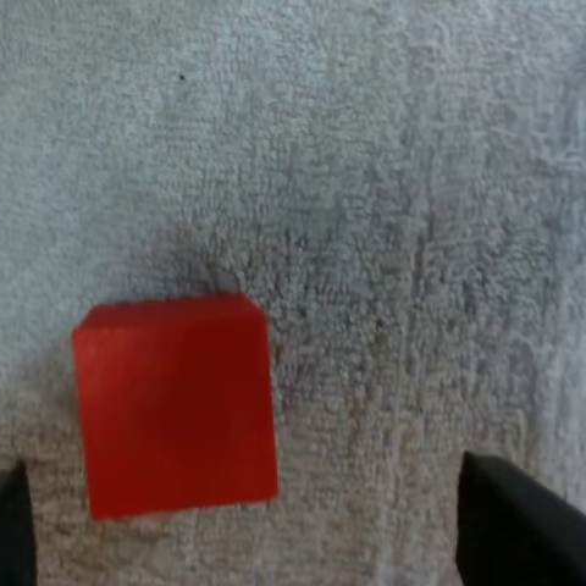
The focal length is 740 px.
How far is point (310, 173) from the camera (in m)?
0.19
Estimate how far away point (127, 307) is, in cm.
18.1
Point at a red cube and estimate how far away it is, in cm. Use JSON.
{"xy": [175, 379], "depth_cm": 14.9}
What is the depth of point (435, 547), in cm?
19.9
